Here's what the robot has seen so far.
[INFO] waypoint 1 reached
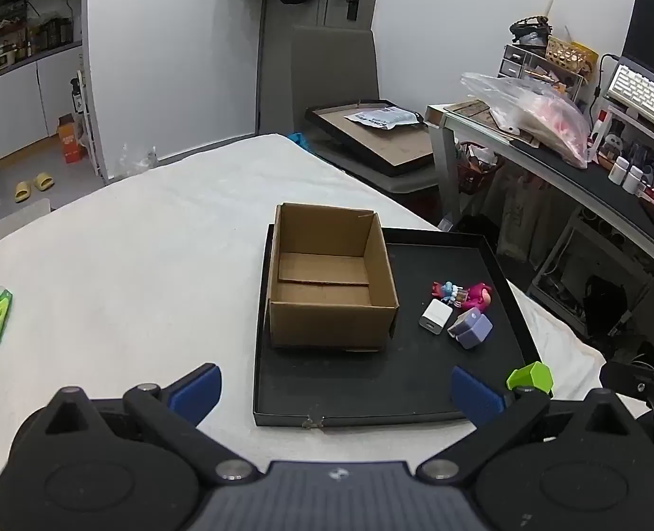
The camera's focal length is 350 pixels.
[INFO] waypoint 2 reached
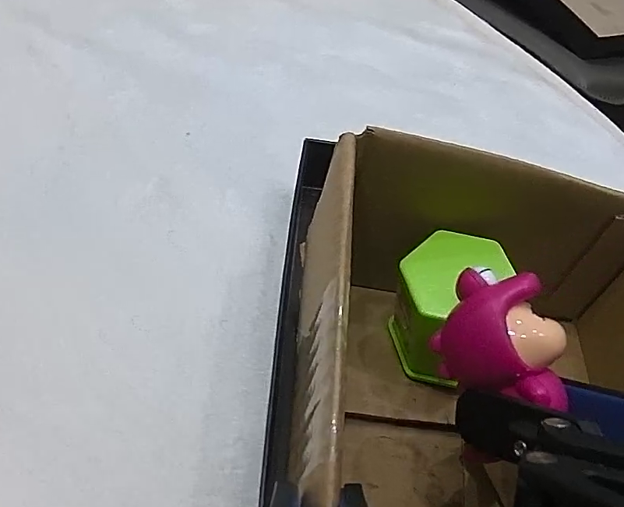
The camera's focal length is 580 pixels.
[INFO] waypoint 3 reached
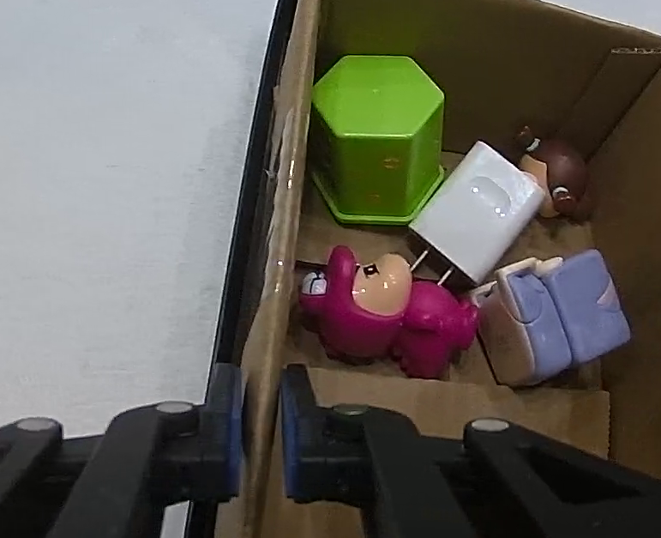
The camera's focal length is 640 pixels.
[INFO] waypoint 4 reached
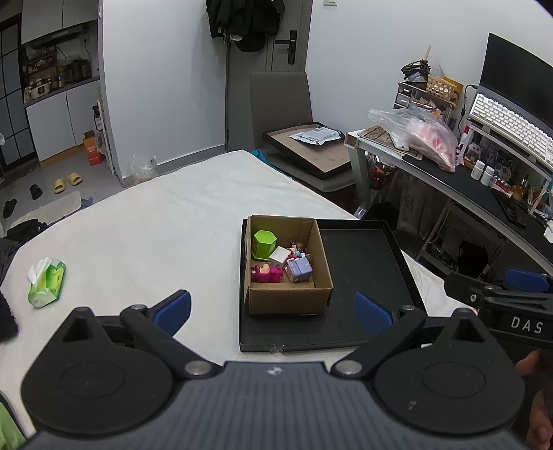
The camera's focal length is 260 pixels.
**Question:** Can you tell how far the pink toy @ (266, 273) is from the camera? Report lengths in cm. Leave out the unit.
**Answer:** 54.6

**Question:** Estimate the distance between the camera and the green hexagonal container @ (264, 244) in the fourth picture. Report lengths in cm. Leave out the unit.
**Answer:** 57.5

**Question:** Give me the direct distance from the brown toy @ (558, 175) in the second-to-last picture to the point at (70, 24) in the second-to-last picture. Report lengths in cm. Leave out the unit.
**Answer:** 27.7

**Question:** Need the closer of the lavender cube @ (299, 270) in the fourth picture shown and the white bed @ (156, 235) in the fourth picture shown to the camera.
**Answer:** lavender cube

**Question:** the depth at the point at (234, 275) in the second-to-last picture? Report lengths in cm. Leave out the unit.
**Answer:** 25.3

